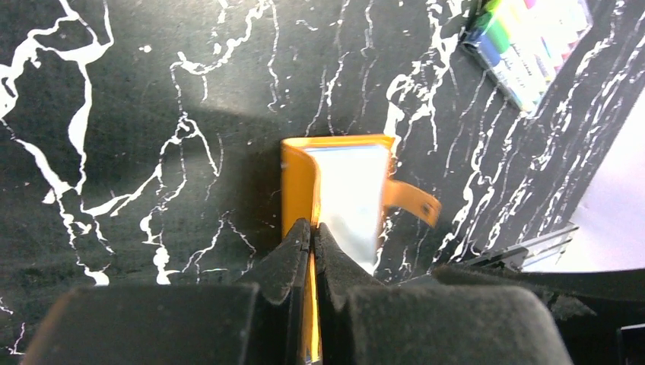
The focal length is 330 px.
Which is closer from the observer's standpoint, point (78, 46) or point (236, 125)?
point (78, 46)

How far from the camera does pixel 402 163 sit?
278 mm

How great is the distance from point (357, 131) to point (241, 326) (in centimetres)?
21.2

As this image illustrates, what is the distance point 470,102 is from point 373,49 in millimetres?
128

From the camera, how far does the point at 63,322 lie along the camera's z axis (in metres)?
0.031

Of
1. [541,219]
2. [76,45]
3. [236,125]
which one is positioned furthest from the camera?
[541,219]

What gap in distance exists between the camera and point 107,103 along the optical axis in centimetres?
14.8

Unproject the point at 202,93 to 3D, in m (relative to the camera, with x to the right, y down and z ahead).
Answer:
(-0.059, -0.047, 0.169)

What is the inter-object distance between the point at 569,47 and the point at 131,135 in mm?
382

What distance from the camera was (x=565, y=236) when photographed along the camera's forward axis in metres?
0.622

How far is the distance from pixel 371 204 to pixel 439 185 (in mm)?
135

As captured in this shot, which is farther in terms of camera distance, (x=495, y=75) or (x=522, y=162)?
(x=522, y=162)

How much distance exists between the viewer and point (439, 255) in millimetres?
387

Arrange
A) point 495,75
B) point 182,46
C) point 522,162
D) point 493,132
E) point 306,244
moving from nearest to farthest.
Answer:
point 306,244, point 182,46, point 495,75, point 493,132, point 522,162

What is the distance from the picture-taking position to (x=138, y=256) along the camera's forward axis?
0.189 m

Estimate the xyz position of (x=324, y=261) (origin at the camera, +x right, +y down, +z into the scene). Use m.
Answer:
(0.002, 0.021, 0.093)

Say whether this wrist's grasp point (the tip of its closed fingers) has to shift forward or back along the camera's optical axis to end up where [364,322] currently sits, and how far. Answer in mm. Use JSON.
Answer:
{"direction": "back", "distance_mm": 117}

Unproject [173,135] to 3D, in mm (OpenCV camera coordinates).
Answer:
(-74, -26, 170)

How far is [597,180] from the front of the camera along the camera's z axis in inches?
23.22

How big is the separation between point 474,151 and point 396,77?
14.7 centimetres

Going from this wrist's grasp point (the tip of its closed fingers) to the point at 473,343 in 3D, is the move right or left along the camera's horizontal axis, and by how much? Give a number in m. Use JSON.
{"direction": "right", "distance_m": 0.017}

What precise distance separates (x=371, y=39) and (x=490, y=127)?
184mm

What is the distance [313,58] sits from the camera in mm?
193

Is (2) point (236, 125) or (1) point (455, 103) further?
(1) point (455, 103)

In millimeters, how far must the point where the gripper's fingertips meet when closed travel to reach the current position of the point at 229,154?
73

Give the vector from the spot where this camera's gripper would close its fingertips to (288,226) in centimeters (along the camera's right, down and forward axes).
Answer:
(-1.7, 1.0, 7.3)

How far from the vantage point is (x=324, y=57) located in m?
0.196
